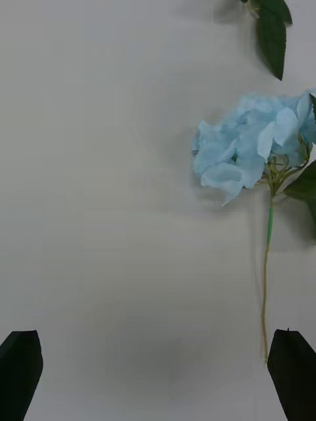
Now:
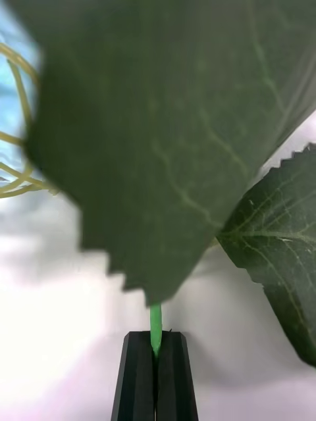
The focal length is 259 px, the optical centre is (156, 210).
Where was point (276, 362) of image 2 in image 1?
[286, 247]
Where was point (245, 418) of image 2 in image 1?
[275, 266]
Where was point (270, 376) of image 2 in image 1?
[284, 252]
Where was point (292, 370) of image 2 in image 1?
[291, 250]
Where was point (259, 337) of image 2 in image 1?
[282, 238]
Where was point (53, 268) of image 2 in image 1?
[218, 210]
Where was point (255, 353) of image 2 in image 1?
[280, 244]
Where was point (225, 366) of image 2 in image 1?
[271, 248]
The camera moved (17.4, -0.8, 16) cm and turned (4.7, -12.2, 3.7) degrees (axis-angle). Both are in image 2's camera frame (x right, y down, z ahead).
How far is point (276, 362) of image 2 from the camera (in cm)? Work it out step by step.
Same point in image 1: (286, 247)
Lens distortion: small
Corrected for the turn = (286, 247) rotated by (-4.7, 12.2, -3.7) degrees = (371, 264)
Shift in y = 264 − 362 = -98 px
Pixels from centre = 264 − 210 = 54 px
Depth = (focal length × move down − pixels from centre × move ahead) ÷ shift = (259 × (-0.8) − 54 × 16) ÷ (-98) = (-207.2 − 864) ÷ (-98) = -1071.2 ÷ (-98) = 10.9 cm
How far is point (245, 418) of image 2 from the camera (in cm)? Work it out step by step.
Same point in image 1: (275, 266)
Lens distortion: too large to triangulate
Estimated depth ≈ 10.8 cm
